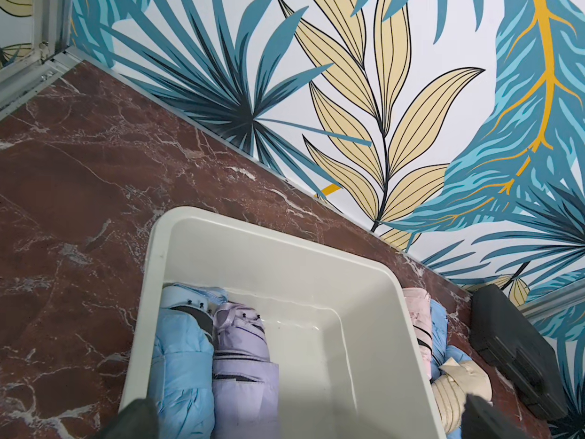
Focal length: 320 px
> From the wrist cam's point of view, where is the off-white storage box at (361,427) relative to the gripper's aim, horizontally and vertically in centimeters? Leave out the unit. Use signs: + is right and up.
6.7, -28.1
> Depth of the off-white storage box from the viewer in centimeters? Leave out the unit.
38.0
